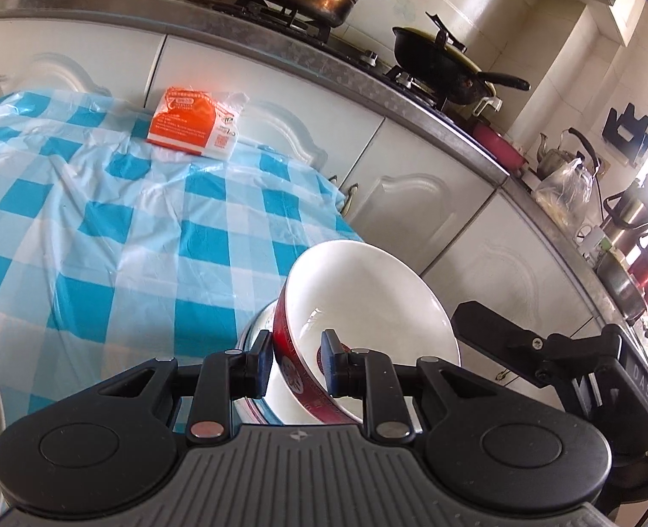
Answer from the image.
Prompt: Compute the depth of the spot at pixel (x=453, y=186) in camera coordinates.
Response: 71.4 centimetres

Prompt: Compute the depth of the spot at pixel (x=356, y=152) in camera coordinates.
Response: 57.7 centimetres

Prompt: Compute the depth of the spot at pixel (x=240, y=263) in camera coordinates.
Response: 29.8 centimetres

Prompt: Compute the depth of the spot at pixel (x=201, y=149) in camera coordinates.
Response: 38.5 centimetres

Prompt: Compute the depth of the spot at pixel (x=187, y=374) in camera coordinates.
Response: 8.8 centimetres

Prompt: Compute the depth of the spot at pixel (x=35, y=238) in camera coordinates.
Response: 18.3 centimetres

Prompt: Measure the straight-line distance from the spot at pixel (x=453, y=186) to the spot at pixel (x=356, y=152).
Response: 29.0 centimetres

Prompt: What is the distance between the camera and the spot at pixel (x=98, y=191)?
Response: 25.5 centimetres

